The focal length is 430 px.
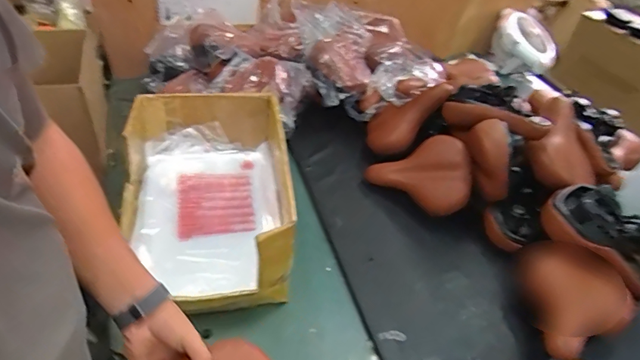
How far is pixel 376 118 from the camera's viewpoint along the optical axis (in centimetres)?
117.0

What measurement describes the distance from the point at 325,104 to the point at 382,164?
24.0 centimetres

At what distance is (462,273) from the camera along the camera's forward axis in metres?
0.89

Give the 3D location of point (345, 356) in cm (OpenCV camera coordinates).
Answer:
(4.5, 31.6, 76.5)

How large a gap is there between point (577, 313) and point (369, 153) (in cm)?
59.3

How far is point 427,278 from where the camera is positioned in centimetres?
88.2

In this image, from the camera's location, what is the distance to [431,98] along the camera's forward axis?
1.08m

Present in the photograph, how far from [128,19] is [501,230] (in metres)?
1.11

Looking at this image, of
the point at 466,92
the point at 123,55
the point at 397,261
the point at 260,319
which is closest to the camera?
the point at 260,319

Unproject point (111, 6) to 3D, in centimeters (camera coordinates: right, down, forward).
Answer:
(-57.3, -47.6, 117.7)

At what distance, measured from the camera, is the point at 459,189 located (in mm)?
916

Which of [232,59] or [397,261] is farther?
[232,59]

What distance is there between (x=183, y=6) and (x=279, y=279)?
866mm

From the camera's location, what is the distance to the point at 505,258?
3.022 feet

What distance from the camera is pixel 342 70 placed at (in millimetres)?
1098

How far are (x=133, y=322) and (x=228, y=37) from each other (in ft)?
2.46

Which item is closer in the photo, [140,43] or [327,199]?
[327,199]

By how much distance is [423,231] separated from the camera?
3.204 ft

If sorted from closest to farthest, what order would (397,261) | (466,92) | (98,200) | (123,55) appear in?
1. (98,200)
2. (397,261)
3. (466,92)
4. (123,55)

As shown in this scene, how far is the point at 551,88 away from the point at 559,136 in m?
0.68

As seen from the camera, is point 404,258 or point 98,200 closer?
point 98,200

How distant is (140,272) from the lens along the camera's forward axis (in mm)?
539

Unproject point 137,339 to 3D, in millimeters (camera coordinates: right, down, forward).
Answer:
(-227, 199, 533)
